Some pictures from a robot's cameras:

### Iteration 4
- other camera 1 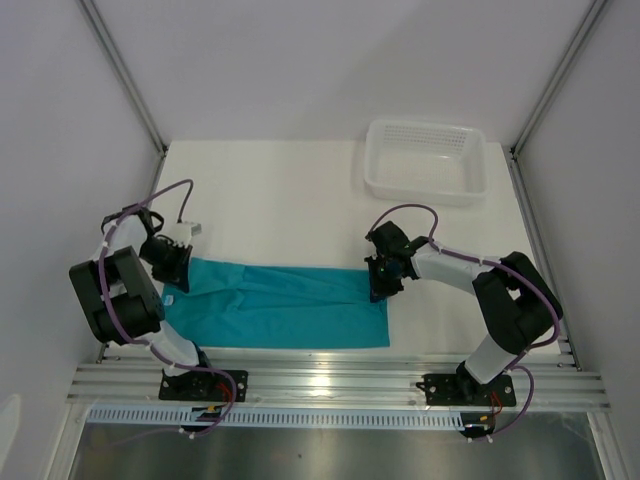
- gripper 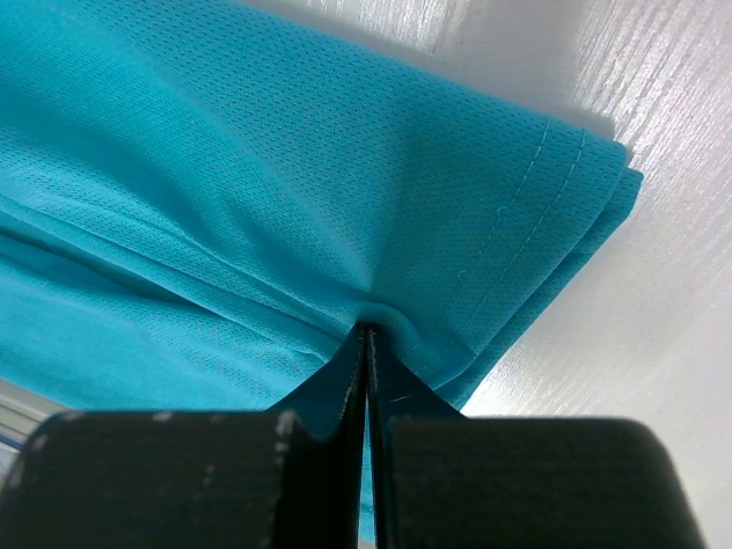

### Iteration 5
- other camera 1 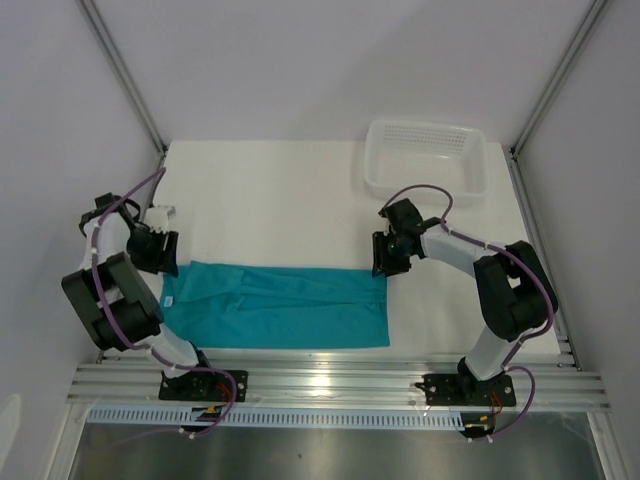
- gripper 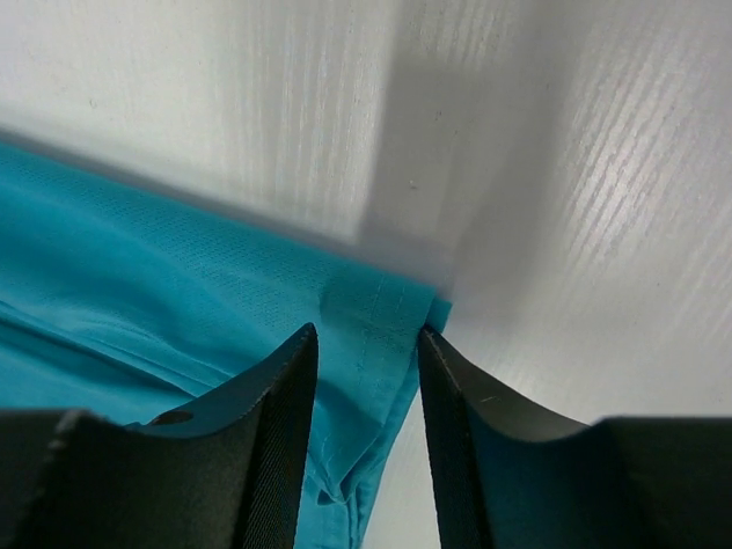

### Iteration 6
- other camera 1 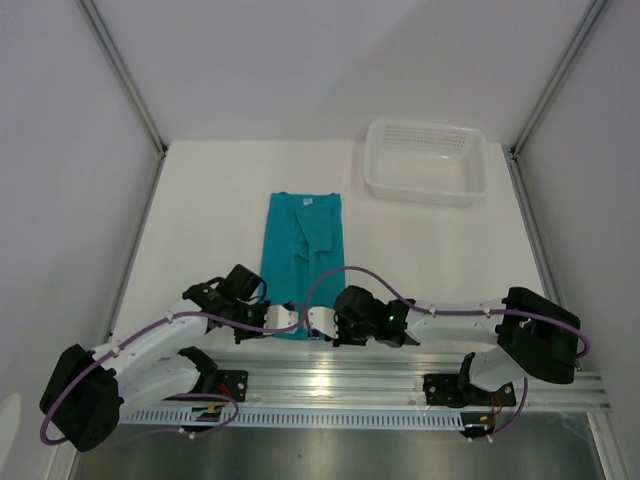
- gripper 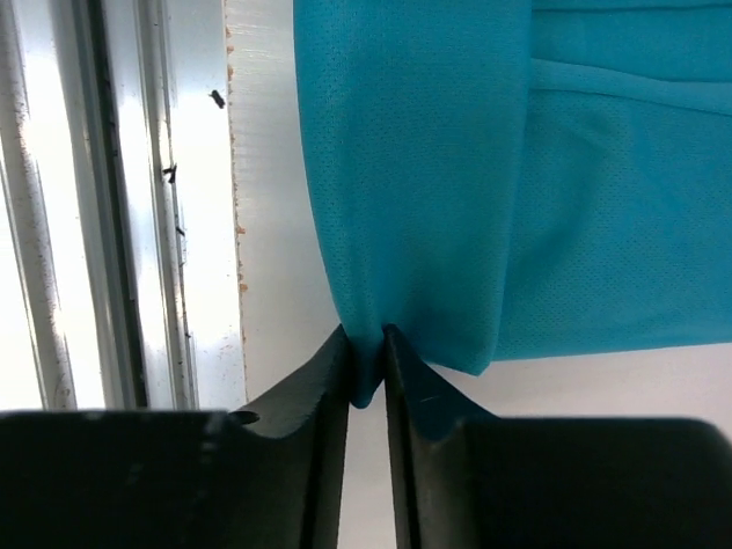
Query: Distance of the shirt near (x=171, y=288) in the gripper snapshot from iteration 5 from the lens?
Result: 175 mm
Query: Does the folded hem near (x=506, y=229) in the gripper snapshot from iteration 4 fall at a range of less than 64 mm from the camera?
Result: no
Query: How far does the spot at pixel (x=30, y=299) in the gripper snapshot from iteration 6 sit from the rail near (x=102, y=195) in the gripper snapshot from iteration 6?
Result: 39 mm
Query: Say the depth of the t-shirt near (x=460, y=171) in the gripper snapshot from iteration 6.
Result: 141 mm
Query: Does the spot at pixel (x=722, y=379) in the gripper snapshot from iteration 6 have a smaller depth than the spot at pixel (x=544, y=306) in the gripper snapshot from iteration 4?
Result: no
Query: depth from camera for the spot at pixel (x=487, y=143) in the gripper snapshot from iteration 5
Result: 123 mm
